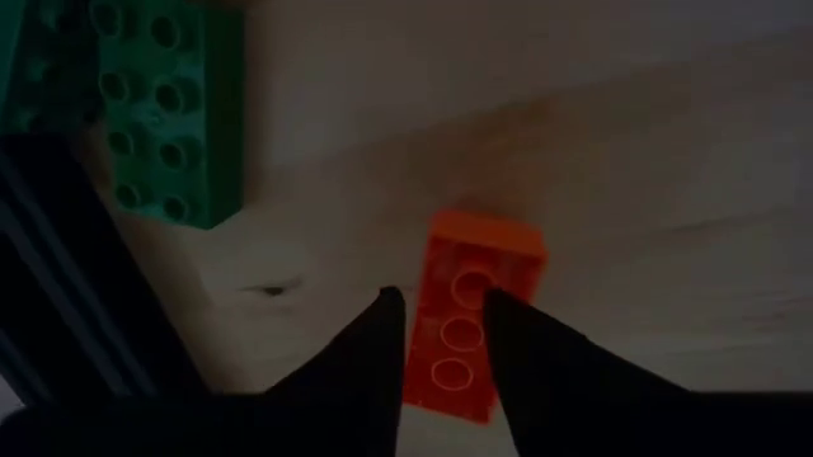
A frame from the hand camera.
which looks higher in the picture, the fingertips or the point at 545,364 The fingertips are higher in the picture.
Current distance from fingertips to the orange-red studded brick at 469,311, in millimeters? approx 7 mm
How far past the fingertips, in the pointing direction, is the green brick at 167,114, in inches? Roughly 1 in ahead of the tips.
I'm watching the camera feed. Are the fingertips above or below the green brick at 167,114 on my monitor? The fingertips appear below the green brick at 167,114 in the photo.
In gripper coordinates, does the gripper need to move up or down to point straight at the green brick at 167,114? It's up.
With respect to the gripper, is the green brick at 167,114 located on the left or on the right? Left, I think.
